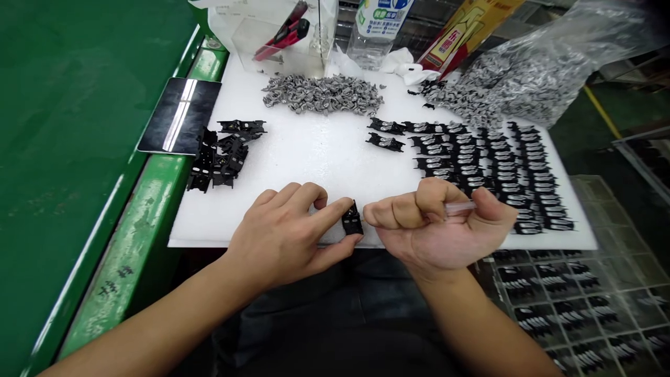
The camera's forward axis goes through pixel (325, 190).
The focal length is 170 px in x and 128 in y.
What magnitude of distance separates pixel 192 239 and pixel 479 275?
59.3 centimetres

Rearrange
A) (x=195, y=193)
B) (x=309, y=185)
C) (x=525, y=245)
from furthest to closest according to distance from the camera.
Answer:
(x=525, y=245) → (x=195, y=193) → (x=309, y=185)

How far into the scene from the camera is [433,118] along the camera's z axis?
27.7 centimetres

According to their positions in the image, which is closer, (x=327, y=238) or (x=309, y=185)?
(x=309, y=185)

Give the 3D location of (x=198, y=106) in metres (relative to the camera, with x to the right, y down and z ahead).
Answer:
(-0.178, -0.156, 0.234)

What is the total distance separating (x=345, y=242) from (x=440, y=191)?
0.369ft

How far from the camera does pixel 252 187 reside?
0.206m

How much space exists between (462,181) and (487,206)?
0.152 metres

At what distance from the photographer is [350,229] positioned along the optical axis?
0.667ft

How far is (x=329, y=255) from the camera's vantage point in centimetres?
16.7

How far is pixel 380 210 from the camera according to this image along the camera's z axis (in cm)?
16.1

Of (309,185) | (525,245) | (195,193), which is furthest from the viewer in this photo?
(525,245)

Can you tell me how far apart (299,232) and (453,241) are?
126 mm

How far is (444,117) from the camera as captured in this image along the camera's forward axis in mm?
280

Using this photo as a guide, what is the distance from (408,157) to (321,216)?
0.185 m

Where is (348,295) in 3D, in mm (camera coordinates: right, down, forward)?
(41, 249, 293)

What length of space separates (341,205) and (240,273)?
0.397ft

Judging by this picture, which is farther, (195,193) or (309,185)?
(195,193)

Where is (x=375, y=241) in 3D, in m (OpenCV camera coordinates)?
(0.063, 0.085, 0.207)

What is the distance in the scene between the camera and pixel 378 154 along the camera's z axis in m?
0.248

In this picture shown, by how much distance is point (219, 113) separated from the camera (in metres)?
0.233

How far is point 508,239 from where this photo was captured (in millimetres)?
232
